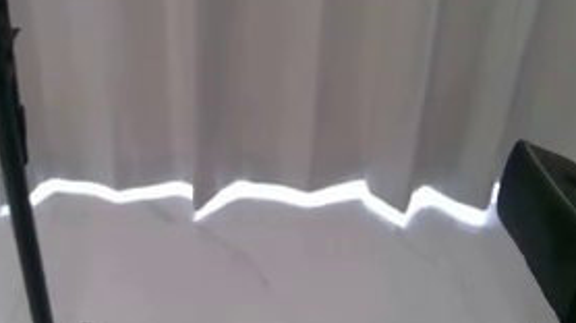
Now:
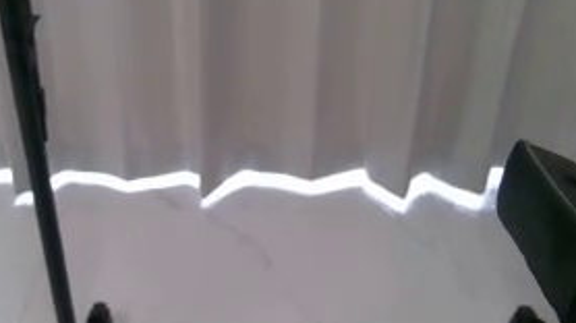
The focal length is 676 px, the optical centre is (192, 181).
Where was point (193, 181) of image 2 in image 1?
[186, 191]
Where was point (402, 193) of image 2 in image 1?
[403, 207]
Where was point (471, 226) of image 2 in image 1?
[474, 243]
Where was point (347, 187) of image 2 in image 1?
[345, 199]
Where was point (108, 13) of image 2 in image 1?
[98, 17]
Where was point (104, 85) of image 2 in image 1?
[93, 92]
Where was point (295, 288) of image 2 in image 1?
[291, 310]
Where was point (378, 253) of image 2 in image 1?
[378, 272]
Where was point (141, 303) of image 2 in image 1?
out of view
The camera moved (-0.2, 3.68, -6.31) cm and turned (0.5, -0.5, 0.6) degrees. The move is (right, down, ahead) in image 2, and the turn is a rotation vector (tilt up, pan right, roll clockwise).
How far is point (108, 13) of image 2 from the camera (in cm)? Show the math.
Match in image 1: (98, 17)
Lens distortion: small
Without the rotation = (98, 17) rotated by (-0.5, 0.5, -0.6) degrees = (103, 24)
Shift in y = 24 − 13 = 11 px
Pixels from centre = 24 − 181 = -157 px
Depth = (focal length × move down − pixels from centre × move ahead) ÷ shift = (676 × 3.68 − (-157) × (-6.31)) ÷ 11 = (2487.68 − 990.67) ÷ 11 = 1497.01 ÷ 11 = 136.1 cm
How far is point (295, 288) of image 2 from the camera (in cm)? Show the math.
Match in image 1: (291, 310)
Lens distortion: small
Without the rotation = (291, 310) rotated by (-0.5, 0.5, -0.6) degrees = (299, 315)
Shift in y = 315 − 288 = 27 px
Pixels from centre = 315 − 181 = 134 px
Depth = (focal length × move down − pixels from centre × move ahead) ÷ shift = (676 × 3.68 − 134 × (-6.31)) ÷ 27 = (2487.68 − (-845.54)) ÷ 27 = 3333.22 ÷ 27 = 123.5 cm
